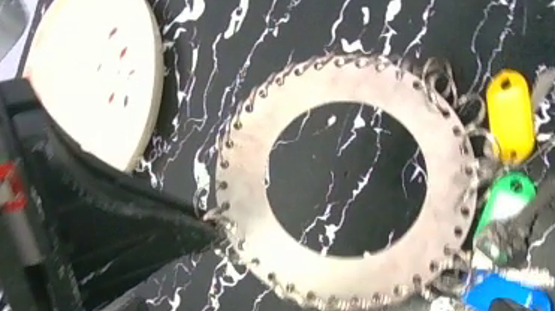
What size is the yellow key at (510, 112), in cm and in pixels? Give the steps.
True size ≈ 4.8 cm
Opposite edges: (506, 70), (516, 164)
Size in pixels = sqrt((516 - 506)^2 + (164 - 70)^2) = 95 px
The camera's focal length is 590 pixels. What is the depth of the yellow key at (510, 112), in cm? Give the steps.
Depth = focal length * true size / size in pixels = 590 * 4.8 / 95 = 29.8 cm
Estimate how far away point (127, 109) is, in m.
0.489
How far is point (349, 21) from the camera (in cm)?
37.1
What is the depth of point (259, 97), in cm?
31.8
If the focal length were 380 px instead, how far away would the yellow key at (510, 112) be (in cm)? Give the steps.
Depth = focal length * true size / size in pixels = 380 * 4.8 / 95 = 19.2 cm
